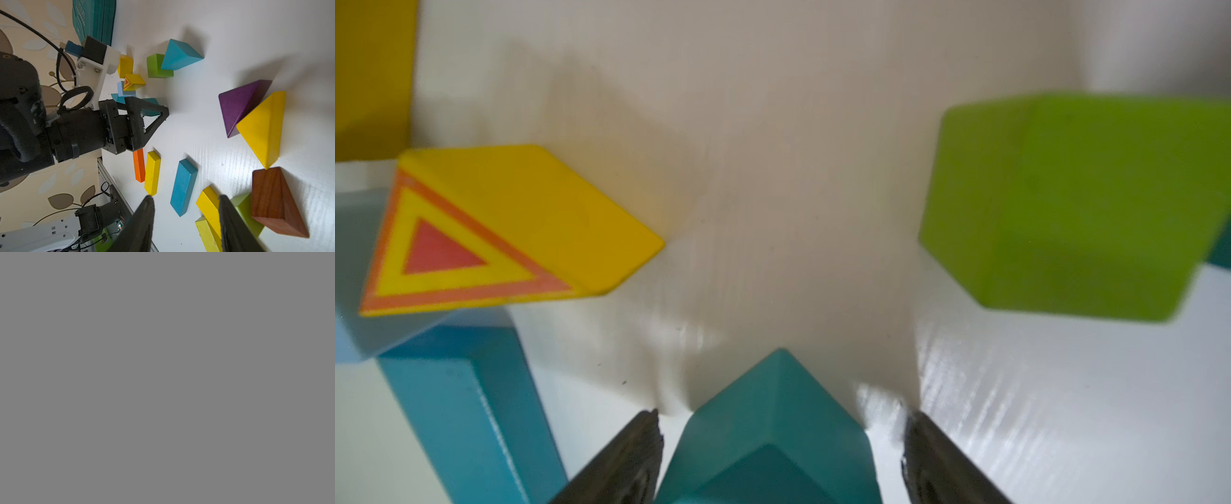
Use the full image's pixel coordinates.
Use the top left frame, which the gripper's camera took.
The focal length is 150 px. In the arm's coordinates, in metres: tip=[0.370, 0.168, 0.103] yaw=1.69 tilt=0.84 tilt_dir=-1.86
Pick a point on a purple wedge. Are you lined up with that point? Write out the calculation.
Purple wedge: at (240, 105)
Spot straight below the gripper: (249, 159)
Error right in the picture ~ 0.002 m
Error up in the picture ~ 0.055 m
Picture right, in the arm's axes = (cos(yaw), sin(yaw)) = (cos(1.69), sin(1.69)) = (-0.119, 0.993)
Picture up, in the arm's axes = (-sin(yaw), cos(yaw)) = (-0.993, -0.119)
Move = error right * picture right + error up * picture up = 0.002 * (-0.119, 0.993) + 0.055 * (-0.993, -0.119) = (-0.055, -0.005) m
Goal = tip + move = (0.370, 0.168) + (-0.055, -0.005) = (0.315, 0.163) m
Distance to move = sqrt((-0.055)**2 + (-0.005)**2) = 0.055 m
Lined up (within 0.02 m)? 0.055 >= 0.02, so no
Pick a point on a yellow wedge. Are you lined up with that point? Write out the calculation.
Yellow wedge: at (264, 128)
Spot straight below the gripper: (249, 159)
Error right in the picture ~ 0.021 m
Error up in the picture ~ 0.040 m
Picture right, in the arm's axes = (cos(yaw), sin(yaw)) = (cos(1.69), sin(1.69)) = (-0.119, 0.993)
Picture up, in the arm's axes = (-sin(yaw), cos(yaw)) = (-0.993, -0.119)
Move = error right * picture right + error up * picture up = 0.021 * (-0.119, 0.993) + 0.040 * (-0.993, -0.119) = (-0.042, 0.016) m
Goal = tip + move = (0.370, 0.168) + (-0.042, 0.016) = (0.328, 0.184) m
Distance to move = sqrt((-0.042)**2 + 0.016**2) = 0.045 m
Lined up (within 0.02 m)? 0.045 >= 0.02, so no
